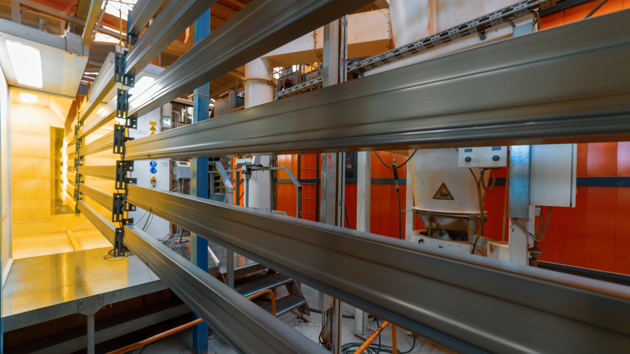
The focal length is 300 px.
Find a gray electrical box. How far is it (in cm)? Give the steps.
Location: (553, 175)
Edge pixels: (550, 206), (556, 144)
Apparent size = sqrt((556 - 550)^2 + (206 - 144)^2) = 62 px
Actual size: about 45.7 cm
Depth = focal length * actual size / apparent size = 300 * 45.7 / 62 = 221.1 cm
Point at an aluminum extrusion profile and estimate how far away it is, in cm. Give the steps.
Location: (219, 302)
Edge pixels: (125, 236), (321, 353)
Apparent size = sqrt((321 - 125)^2 + (353 - 236)^2) = 228 px
Actual size: about 106.9 cm
Depth = focal length * actual size / apparent size = 300 * 106.9 / 228 = 140.7 cm
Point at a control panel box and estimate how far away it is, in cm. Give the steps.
Location: (482, 157)
Edge pixels: (458, 158), (507, 155)
Apparent size = sqrt((507 - 458)^2 + (158 - 155)^2) = 49 px
Actual size: about 37.9 cm
Depth = focal length * actual size / apparent size = 300 * 37.9 / 49 = 232.0 cm
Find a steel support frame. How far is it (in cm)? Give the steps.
Location: (201, 175)
Edge pixels: (199, 351), (201, 1)
Apparent size = sqrt((201 - 199)^2 + (351 - 1)^2) = 350 px
Actual size: about 373.3 cm
Depth = focal length * actual size / apparent size = 300 * 373.3 / 350 = 320.0 cm
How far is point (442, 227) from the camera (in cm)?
287.5
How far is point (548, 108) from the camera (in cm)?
81.3
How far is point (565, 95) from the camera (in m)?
0.802
